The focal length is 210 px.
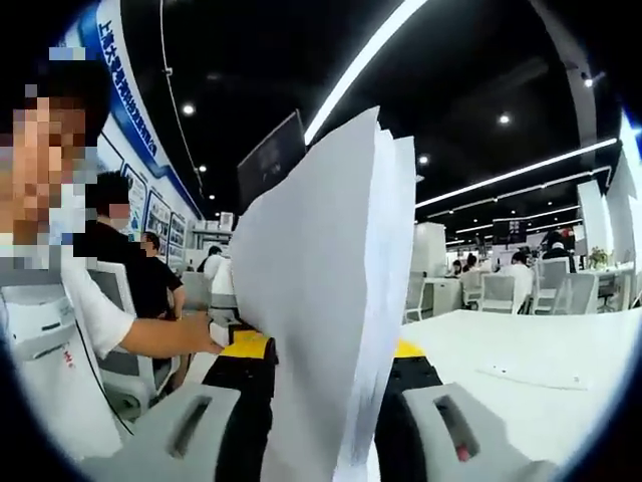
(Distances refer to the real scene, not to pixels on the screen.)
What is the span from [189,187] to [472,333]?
5.00 metres

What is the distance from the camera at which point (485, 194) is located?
13.361 feet

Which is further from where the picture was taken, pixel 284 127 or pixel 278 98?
pixel 278 98

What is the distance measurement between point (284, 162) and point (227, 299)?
0.70 metres

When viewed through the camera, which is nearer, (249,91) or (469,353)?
(469,353)

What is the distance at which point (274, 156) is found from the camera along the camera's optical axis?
0.85m

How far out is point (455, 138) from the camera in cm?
246.1

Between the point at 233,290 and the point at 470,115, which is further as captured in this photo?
the point at 470,115

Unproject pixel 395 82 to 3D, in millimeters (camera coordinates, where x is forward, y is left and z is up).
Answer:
(1743, -830, 1808)

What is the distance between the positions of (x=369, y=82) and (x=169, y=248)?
151.13 inches

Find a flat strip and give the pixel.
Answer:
[537, 374]

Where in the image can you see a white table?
(522,402)

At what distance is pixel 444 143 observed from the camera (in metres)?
2.64

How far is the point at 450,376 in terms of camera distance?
12.45 inches

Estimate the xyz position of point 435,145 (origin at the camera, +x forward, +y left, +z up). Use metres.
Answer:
(2.745, -1.824, 1.583)

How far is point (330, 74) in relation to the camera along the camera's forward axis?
68.31 inches

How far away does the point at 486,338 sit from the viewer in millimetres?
461

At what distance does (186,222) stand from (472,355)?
4994 mm

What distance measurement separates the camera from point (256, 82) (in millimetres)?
1809
